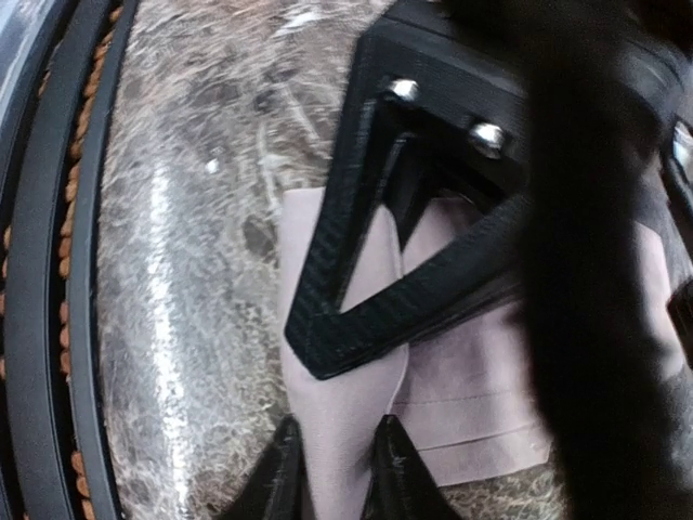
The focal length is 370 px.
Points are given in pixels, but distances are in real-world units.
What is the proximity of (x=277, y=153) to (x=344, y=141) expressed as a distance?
0.182 feet

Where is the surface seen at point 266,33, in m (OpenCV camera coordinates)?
(-0.031, -0.102, 0.144)

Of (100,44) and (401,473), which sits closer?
(401,473)

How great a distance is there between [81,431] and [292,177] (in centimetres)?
11.1

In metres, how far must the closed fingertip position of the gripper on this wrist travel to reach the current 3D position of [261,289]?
0.052

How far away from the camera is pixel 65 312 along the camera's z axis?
0.335 ft

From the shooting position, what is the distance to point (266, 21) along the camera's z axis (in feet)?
0.479

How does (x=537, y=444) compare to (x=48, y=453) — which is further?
(x=537, y=444)

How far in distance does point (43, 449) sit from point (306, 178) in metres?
0.131

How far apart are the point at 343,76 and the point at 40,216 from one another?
0.132 metres

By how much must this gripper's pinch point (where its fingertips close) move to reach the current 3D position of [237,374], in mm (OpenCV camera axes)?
(-30, -18, 11)

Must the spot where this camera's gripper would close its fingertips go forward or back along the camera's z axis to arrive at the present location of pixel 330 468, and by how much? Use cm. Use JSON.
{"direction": "back", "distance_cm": 2.0}

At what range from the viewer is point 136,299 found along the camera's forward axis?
10.5cm

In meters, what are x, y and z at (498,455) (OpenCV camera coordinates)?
(0.055, 0.066, 0.106)

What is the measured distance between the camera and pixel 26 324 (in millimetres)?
94

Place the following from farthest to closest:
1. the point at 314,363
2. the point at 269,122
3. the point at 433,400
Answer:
the point at 269,122
the point at 433,400
the point at 314,363

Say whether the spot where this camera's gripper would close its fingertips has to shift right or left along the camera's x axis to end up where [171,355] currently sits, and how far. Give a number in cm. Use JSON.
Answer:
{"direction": "left", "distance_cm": 5.0}

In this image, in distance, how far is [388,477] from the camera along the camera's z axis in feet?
0.209

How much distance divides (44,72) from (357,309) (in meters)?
0.182

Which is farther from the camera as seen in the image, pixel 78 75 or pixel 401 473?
pixel 78 75

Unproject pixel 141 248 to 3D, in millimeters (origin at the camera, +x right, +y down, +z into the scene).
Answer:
(-63, -4, 109)

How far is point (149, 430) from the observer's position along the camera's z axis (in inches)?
3.71

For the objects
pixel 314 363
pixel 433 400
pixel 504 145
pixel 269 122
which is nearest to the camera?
pixel 504 145

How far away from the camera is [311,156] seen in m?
0.128

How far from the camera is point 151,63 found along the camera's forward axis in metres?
0.130

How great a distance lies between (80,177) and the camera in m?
0.112

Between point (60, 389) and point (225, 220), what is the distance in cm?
8.1
